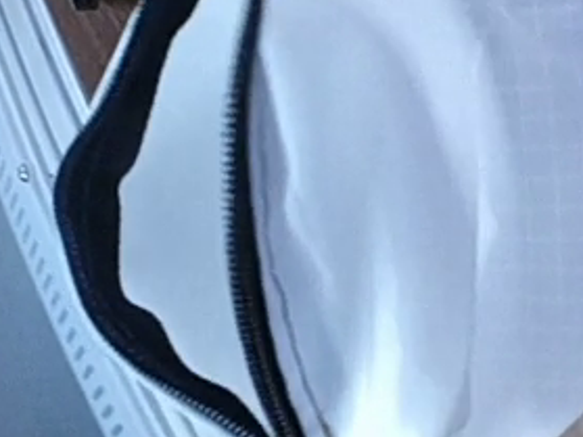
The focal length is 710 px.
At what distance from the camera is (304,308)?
0.09m

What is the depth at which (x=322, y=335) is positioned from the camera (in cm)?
9.0

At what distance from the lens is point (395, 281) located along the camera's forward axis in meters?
0.09

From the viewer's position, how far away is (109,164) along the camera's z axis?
0.11 meters

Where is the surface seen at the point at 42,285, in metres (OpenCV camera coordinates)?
(-0.141, 0.037, 0.384)

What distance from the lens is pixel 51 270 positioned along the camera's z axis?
370 mm

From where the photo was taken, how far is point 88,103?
0.31m

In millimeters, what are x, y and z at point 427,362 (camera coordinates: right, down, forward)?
(17, 18, 88)

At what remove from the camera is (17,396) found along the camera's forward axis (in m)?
0.46

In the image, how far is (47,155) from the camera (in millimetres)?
351

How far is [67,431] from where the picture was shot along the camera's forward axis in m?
0.40
